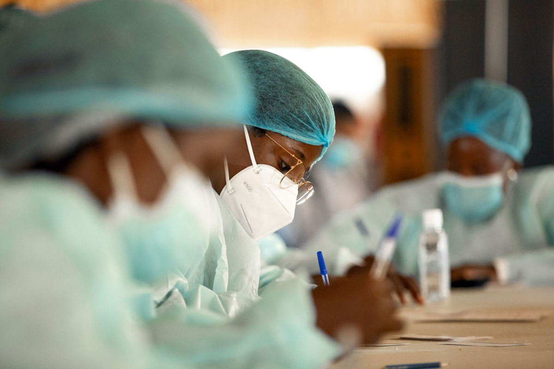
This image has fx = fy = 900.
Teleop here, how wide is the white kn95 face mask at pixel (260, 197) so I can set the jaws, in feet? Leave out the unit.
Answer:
0.3
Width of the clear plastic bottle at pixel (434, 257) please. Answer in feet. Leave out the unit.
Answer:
0.2
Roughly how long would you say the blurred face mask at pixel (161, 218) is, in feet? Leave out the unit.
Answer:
0.5
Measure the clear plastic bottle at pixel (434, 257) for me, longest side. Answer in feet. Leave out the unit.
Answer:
0.6
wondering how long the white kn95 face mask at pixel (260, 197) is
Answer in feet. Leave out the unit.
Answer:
0.5
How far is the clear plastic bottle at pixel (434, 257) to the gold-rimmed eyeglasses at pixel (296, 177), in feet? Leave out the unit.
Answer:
2.1
